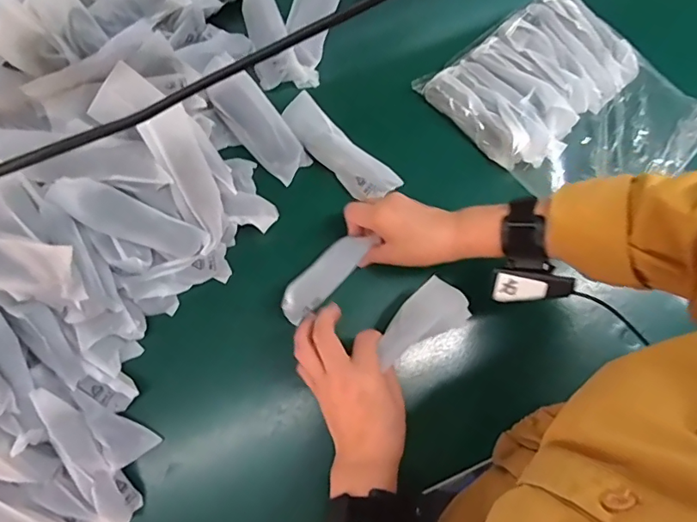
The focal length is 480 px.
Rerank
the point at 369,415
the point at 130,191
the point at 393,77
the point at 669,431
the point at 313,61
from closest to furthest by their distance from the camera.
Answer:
the point at 669,431 < the point at 369,415 < the point at 130,191 < the point at 313,61 < the point at 393,77

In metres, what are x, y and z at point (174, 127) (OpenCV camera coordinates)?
(-0.163, -0.125, 0.440)

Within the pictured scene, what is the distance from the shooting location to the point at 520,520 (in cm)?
24.4

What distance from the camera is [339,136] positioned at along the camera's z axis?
0.552m

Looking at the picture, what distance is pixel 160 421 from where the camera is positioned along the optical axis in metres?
0.497

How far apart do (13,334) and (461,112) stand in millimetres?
532

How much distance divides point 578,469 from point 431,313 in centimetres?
23.6

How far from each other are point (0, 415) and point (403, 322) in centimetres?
38.3

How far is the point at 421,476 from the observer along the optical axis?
1.589 feet

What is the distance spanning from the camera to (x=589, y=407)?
0.898 ft

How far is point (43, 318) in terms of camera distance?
45.3 centimetres

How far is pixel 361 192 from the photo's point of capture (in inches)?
21.97

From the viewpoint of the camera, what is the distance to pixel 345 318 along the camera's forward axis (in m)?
0.550

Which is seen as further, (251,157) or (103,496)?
(251,157)

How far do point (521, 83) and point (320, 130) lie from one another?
24.0cm

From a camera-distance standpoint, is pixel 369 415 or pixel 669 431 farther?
pixel 369 415

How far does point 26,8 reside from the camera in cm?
42.8

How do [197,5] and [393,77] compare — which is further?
[393,77]

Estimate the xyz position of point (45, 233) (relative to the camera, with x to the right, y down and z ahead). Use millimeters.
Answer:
(-277, -25, 421)

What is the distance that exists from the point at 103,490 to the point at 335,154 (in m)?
0.417

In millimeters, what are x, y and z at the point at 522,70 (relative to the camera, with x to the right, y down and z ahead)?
(200, -221, 583)

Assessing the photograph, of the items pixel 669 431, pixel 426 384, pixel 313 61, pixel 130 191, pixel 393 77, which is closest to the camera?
pixel 669 431

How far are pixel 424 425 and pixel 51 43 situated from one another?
533 millimetres
